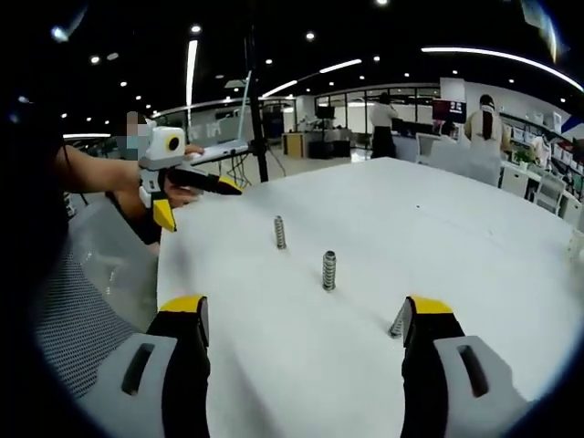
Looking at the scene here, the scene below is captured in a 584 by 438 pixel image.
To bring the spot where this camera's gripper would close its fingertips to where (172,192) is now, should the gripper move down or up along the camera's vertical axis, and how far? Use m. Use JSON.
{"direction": "up", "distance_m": 0.104}

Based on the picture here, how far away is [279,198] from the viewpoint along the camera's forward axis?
55.2 centimetres

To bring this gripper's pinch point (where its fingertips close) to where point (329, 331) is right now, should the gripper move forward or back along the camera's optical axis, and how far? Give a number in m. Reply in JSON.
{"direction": "forward", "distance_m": 0.056}

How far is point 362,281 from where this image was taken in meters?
0.246

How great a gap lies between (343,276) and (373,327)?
3.64 inches

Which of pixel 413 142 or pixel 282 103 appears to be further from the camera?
pixel 282 103

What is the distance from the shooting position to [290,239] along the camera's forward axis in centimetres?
35.6

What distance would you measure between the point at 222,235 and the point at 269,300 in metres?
0.207

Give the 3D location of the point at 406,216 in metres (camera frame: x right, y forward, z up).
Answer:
(0.247, 0.402, -0.002)

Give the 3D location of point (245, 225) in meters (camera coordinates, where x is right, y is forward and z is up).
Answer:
(-0.120, 0.417, -0.023)

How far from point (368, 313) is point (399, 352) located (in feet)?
0.211

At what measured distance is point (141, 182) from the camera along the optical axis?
0.227 meters

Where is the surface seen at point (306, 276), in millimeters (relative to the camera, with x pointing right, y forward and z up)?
(9, 266, -87)

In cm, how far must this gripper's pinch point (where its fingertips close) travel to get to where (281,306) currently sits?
11.0

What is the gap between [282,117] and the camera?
5580 mm

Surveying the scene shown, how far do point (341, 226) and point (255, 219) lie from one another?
7.79 inches

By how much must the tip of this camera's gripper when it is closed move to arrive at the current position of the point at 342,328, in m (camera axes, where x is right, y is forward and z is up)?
(0.043, 0.058, -0.063)

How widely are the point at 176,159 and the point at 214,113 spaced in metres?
5.908

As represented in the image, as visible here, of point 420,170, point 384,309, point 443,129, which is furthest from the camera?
point 443,129

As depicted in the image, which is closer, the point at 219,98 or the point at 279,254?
the point at 279,254

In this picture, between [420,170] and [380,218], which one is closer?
[380,218]

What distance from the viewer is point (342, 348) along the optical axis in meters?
0.161

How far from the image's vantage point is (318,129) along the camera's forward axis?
5.262 metres

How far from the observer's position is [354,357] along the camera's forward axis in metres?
0.149

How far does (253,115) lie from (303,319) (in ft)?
2.437

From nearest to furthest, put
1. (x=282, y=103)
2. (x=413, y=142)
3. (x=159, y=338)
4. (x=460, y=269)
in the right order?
(x=159, y=338), (x=460, y=269), (x=413, y=142), (x=282, y=103)

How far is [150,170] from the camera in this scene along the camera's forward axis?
22.5 centimetres
